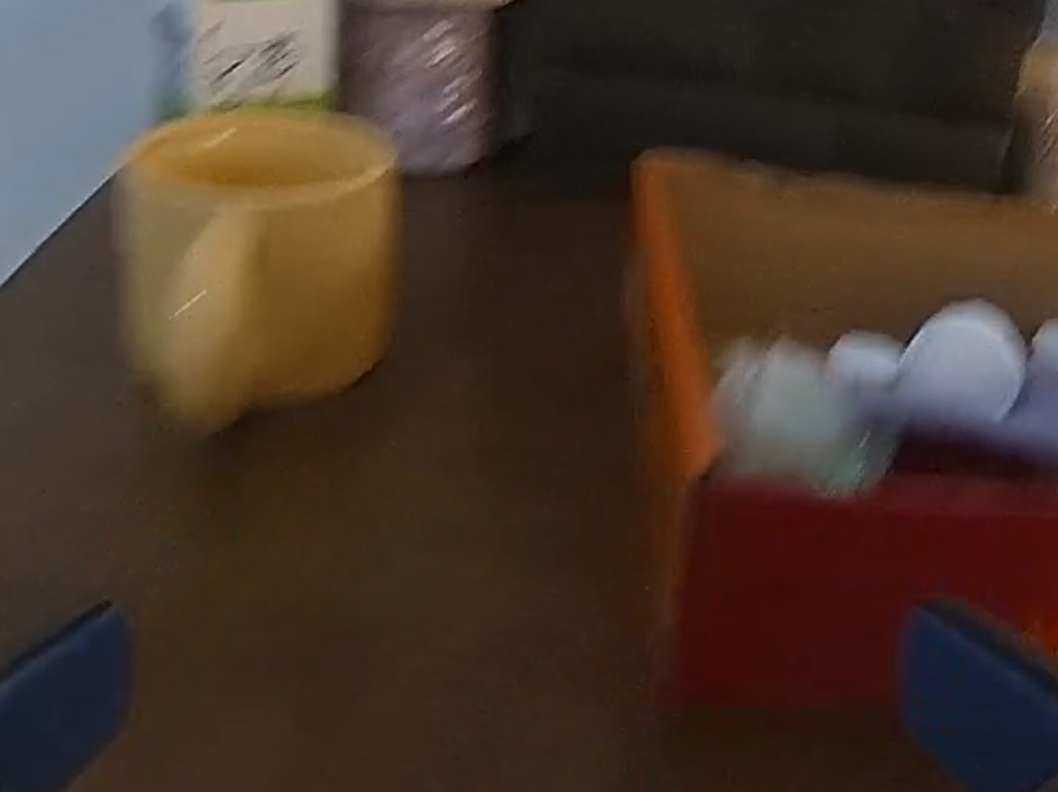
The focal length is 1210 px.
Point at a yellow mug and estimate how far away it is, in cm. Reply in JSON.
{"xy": [253, 220], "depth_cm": 37.7}
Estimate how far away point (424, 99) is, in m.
0.632
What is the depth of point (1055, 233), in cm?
47.0
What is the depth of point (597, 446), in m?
0.407
